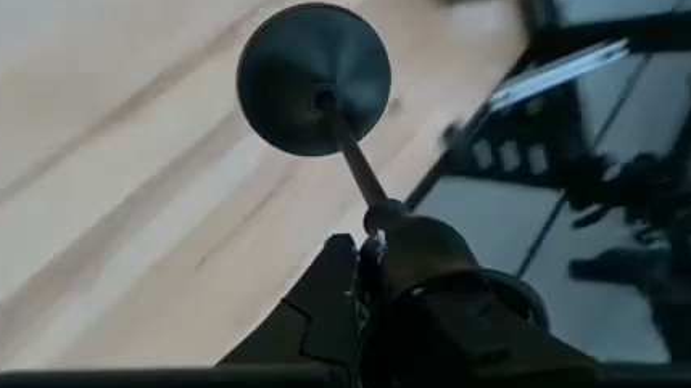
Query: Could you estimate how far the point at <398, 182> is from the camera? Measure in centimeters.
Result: I'd say 50.5 cm.
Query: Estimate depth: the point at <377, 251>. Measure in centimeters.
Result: Looks like 10.1 cm.
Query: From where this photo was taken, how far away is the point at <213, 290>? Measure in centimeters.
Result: It's about 36.9 cm away.
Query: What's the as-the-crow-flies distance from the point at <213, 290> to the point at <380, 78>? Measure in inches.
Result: It's about 8.3 in.
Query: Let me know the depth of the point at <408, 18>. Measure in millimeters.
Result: 482 mm.
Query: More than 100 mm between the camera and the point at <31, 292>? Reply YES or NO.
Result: YES.
